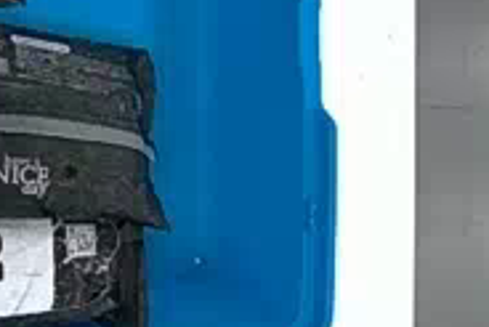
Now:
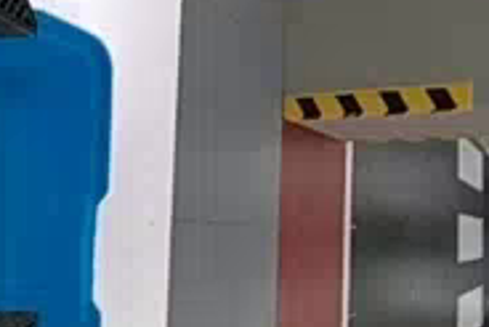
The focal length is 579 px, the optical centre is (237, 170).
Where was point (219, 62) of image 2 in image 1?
out of view
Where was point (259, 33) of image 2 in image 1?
out of view
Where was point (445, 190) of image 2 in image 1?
out of view
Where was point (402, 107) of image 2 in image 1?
out of view
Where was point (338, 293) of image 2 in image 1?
out of view
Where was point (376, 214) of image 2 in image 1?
out of view
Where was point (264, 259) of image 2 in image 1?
out of view
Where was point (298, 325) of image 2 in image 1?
out of view
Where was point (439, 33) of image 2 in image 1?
out of view
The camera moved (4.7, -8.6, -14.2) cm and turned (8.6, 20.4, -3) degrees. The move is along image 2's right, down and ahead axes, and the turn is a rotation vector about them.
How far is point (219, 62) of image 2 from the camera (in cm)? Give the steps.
Same point in image 1: out of view, so can't triangulate
Estimated depth ≈ 217.4 cm
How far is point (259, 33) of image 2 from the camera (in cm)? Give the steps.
Same point in image 1: out of view, so can't triangulate
Estimated depth ≈ 243.8 cm
